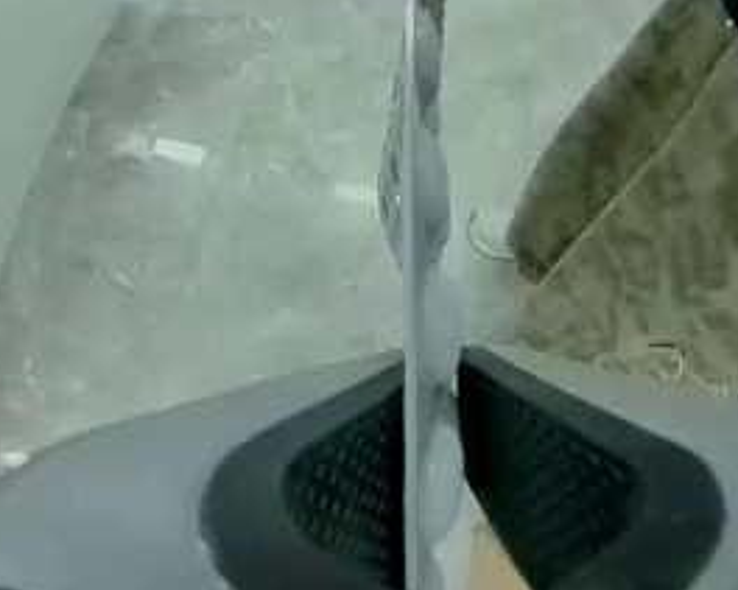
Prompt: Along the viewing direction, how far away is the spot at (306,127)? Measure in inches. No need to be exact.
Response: Maybe 41 in.

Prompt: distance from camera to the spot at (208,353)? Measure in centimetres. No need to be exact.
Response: Its depth is about 101 cm.

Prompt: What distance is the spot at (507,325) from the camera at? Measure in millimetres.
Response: Estimated at 1041 mm.

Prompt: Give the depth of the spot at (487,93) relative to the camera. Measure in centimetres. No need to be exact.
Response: 107 cm or so.

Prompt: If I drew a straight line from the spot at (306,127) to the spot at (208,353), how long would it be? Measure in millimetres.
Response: They're about 605 mm apart.

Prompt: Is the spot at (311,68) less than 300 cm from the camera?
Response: yes

